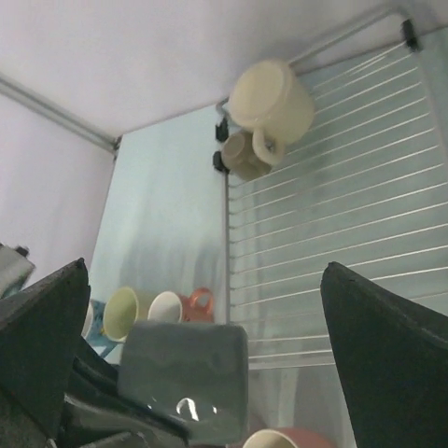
### To pick up the cream mug at (273, 106), how wide is it across?
Maybe 3.8 in.

### What is the distance between the camera and the cream mug at (273, 106)?
About 20.7 in from the camera.

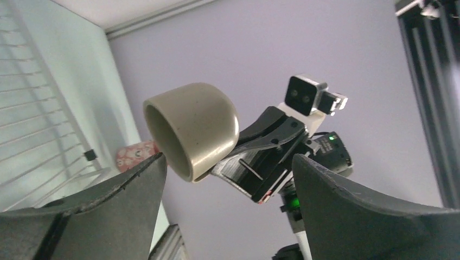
### To pick up the beige cup, how wide is it across?
Maybe 2.6 in.

### What is the distance between the camera and the beige cup?
About 6.0 in from the camera.

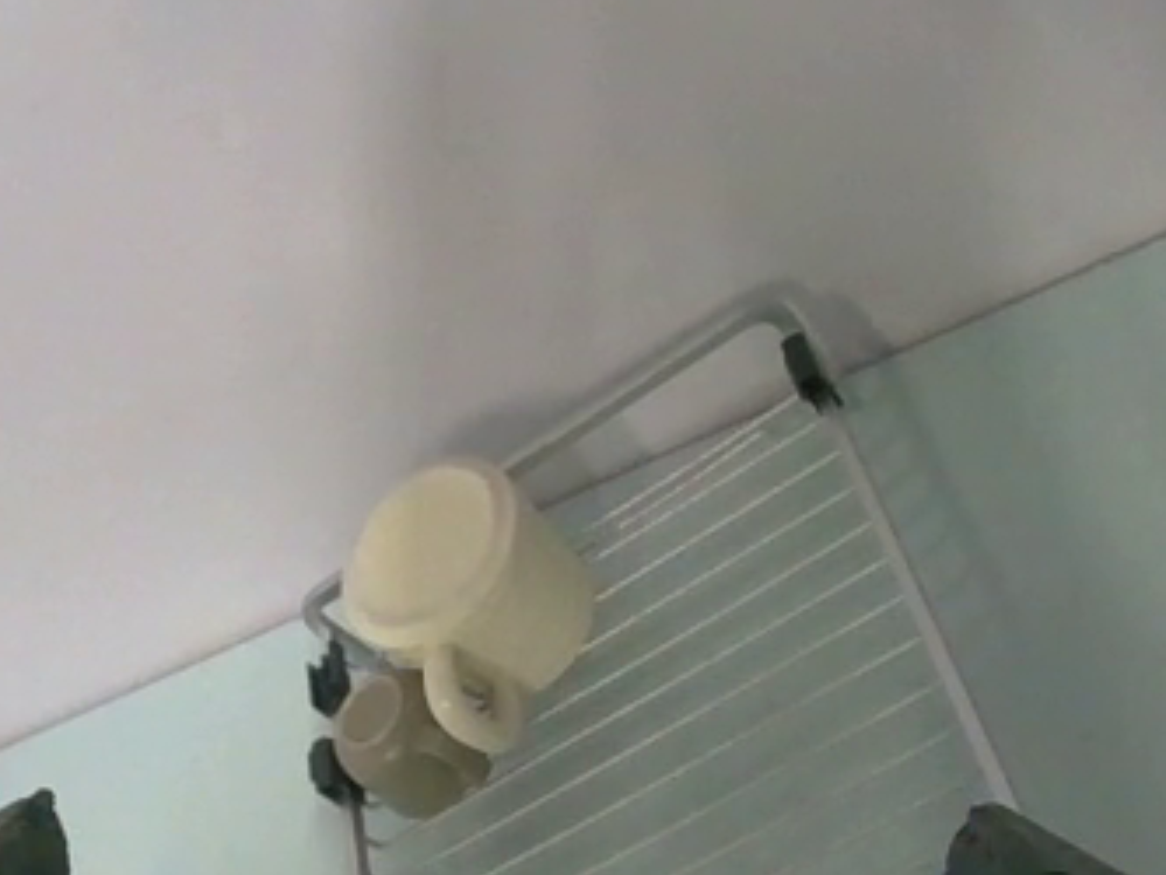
### What is the distance between the camera and the cream mug at (470, 593)?
About 27.0 in from the camera.

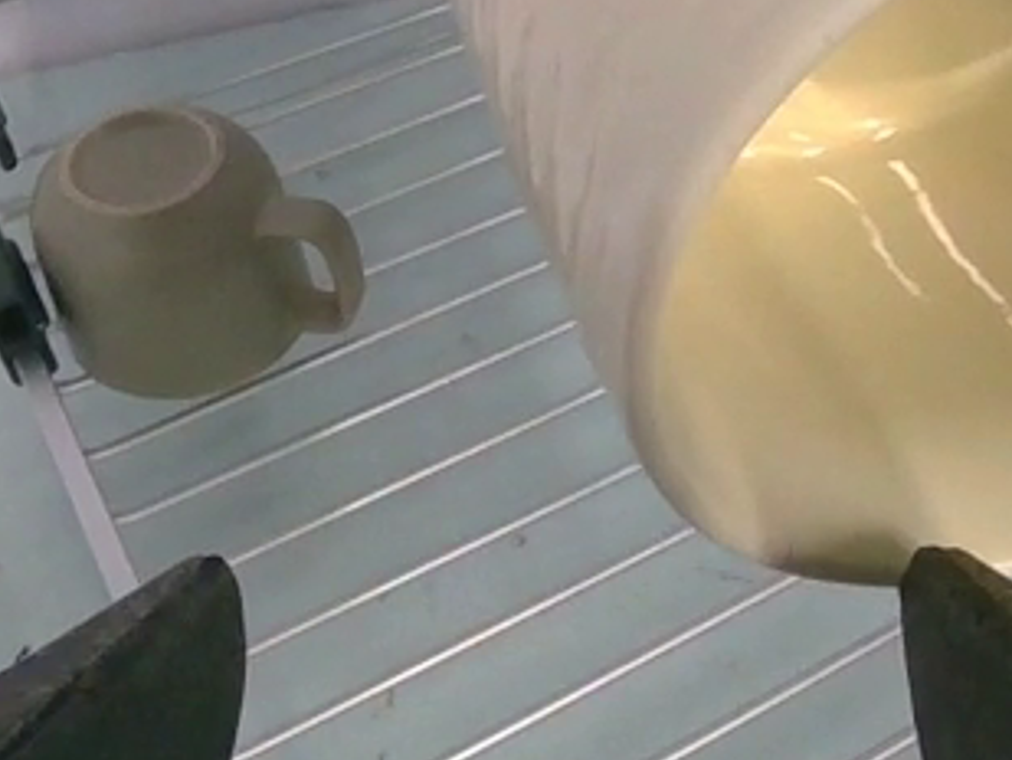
### What is the distance between the camera and the beige cup at (171, 230)?
About 13.1 in from the camera.

